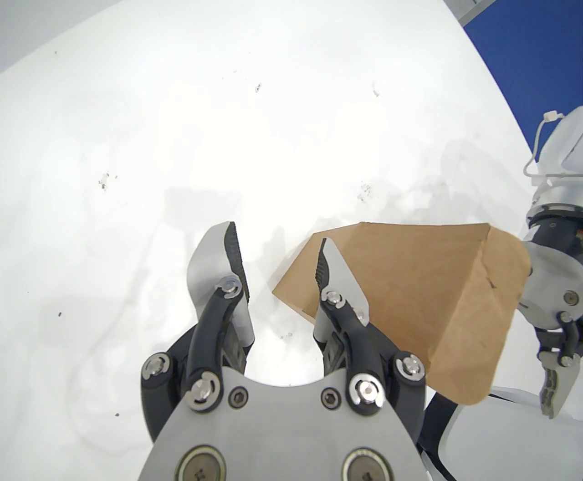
What is the depth value of the point at (167, 388)?

65 millimeters

For this photo, is the point at (72, 248) or the point at (309, 376) closer to the camera?

The point at (72, 248)

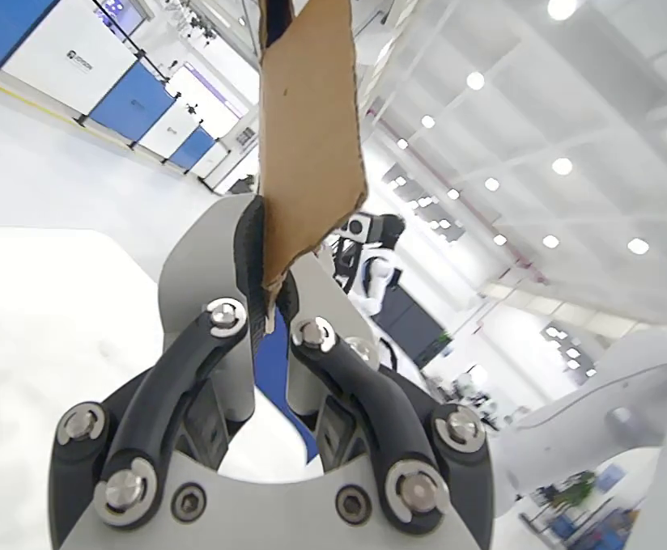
What is the depth value of the point at (69, 122)?

3555 millimeters

For this photo, is the point at (3, 145) or the point at (196, 480) closer to the camera?

The point at (196, 480)

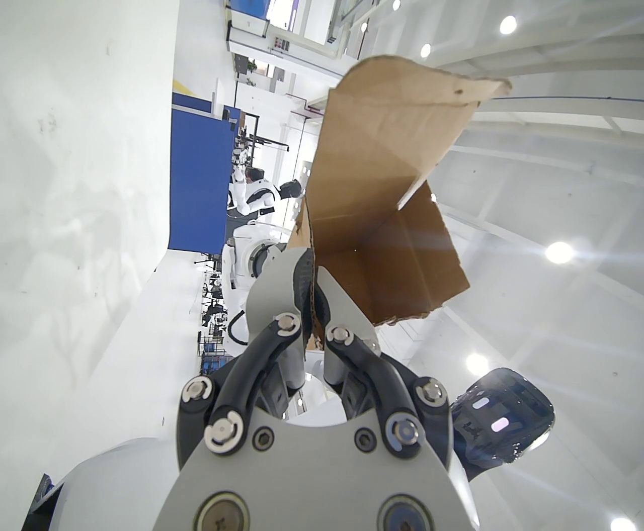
What is the depth value of the point at (568, 264)?

3601 millimeters

For this photo, is the point at (531, 244) or the point at (477, 218) closer to the camera?

The point at (531, 244)

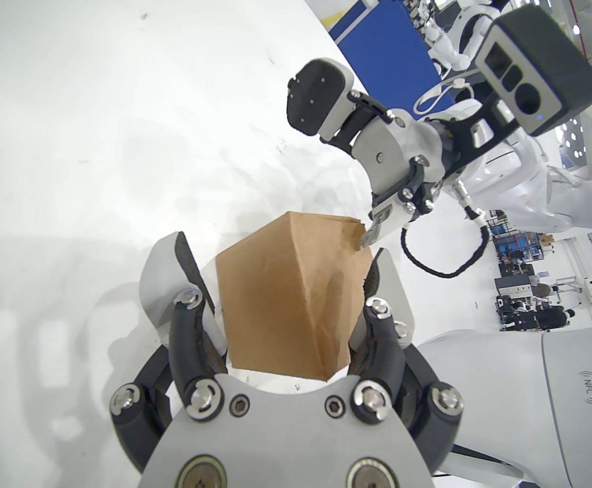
What is the depth value of the point at (238, 340)?

134 millimeters

For this photo, is the point at (244, 43) or the carton seen at (285, 316) closer to the camera?

The carton seen at (285, 316)

